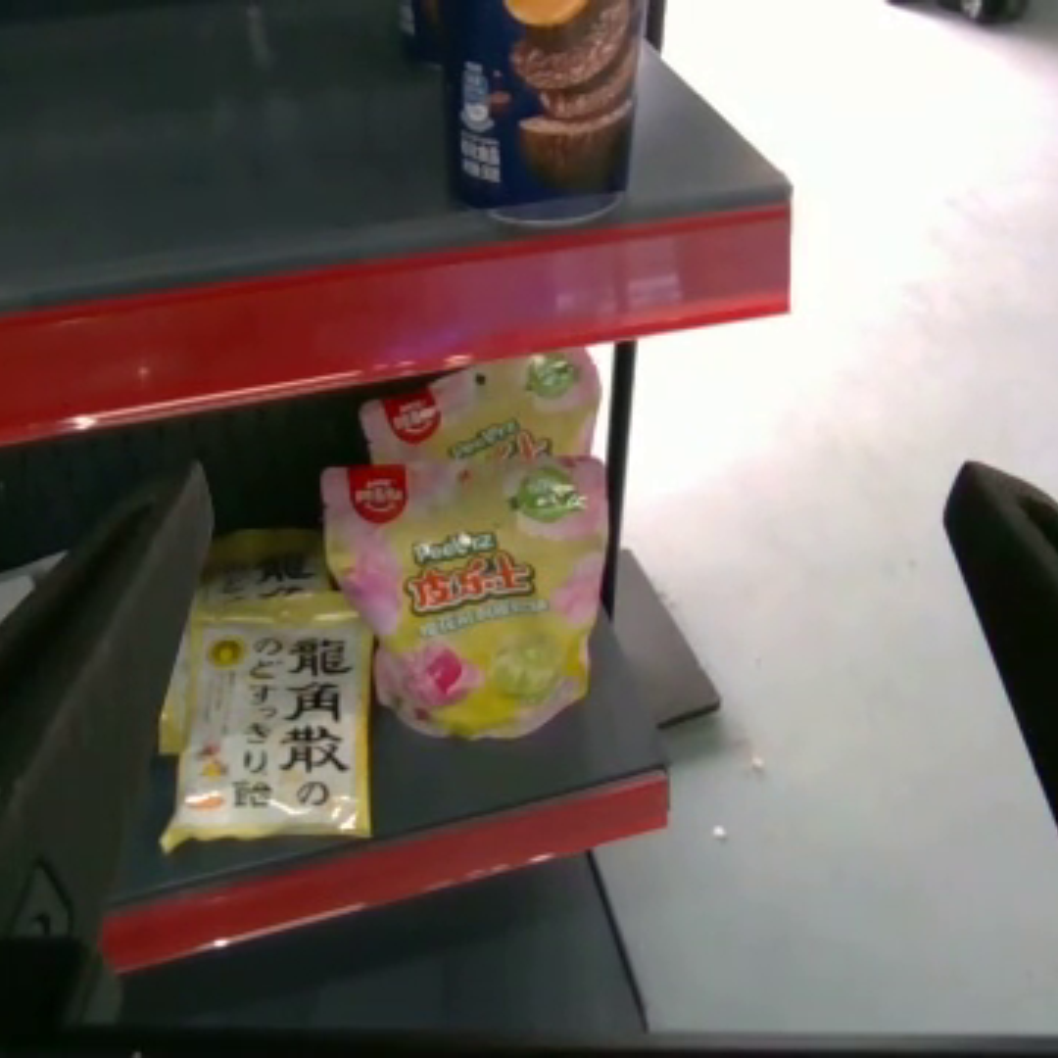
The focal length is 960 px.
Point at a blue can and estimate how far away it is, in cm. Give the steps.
Location: (539, 54)
Endpoints: (448, 111), (633, 111)
Size in the image = 633 - 448 = 185 px
Physical size ~ 6.2 cm
Distance from the camera = focal length * physical size / size in the image = 960 * 6.2 / 185 = 32.2 cm
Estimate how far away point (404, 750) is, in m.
0.66
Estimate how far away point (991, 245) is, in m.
2.01
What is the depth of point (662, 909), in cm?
110.2
